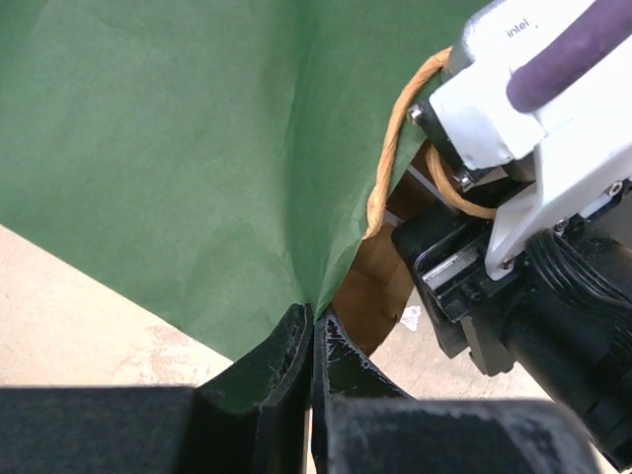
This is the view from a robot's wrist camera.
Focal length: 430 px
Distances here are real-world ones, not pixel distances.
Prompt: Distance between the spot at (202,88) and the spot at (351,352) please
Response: Approximately 16.6 cm

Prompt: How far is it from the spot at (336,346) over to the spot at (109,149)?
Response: Approximately 18.5 cm

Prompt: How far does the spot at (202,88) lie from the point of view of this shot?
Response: Approximately 21.3 cm

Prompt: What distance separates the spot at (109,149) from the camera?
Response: Approximately 22.8 cm

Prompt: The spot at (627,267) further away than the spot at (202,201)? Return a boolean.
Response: False

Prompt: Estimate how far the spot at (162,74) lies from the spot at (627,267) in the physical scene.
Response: Approximately 22.0 cm

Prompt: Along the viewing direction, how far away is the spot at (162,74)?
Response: Approximately 22.0 cm

